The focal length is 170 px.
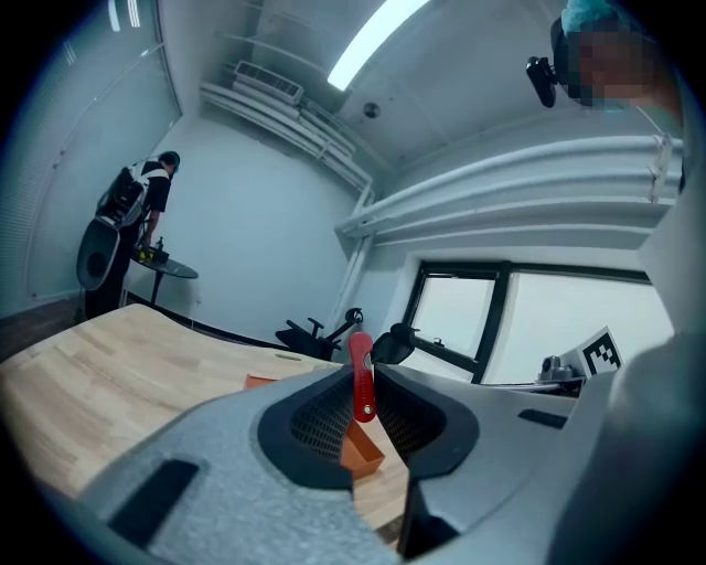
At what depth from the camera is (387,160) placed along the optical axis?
2.175 m

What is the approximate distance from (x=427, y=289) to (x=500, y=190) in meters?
1.190

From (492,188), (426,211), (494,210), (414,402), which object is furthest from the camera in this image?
(426,211)

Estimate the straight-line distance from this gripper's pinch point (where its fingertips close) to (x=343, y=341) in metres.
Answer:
2.029

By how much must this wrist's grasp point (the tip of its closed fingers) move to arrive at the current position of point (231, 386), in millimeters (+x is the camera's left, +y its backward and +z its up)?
(341, -224, -220)

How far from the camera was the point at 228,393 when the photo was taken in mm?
307

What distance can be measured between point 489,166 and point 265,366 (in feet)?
4.768

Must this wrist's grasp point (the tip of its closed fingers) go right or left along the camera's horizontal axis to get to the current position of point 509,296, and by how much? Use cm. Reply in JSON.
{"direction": "right", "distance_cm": 118.2}

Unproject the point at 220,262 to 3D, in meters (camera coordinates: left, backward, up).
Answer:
(1.616, -1.629, 0.244)

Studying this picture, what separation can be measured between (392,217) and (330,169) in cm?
146.5

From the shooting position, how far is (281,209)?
1.953m

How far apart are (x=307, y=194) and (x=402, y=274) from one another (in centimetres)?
167.2

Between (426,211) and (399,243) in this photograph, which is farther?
(399,243)

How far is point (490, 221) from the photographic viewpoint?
108.0cm

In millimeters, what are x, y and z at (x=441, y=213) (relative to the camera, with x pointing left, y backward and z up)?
(-695, -1243, 576)

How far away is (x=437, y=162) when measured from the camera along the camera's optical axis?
5.726 feet

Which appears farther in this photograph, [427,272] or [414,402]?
[427,272]

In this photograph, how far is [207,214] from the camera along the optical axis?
1474mm

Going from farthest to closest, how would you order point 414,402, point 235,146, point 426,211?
point 235,146
point 426,211
point 414,402

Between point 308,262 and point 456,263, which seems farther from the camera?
point 308,262

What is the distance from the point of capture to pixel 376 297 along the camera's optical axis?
75.28 inches

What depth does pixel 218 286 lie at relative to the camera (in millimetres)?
1651

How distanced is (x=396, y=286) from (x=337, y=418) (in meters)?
1.698

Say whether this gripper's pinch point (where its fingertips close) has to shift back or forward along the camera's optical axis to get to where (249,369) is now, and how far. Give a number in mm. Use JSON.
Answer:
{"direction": "forward", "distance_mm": 344}

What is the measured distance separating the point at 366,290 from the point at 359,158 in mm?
1982

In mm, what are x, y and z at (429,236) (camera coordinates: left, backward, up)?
(-728, -1586, 469)

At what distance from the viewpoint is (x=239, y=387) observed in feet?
1.144
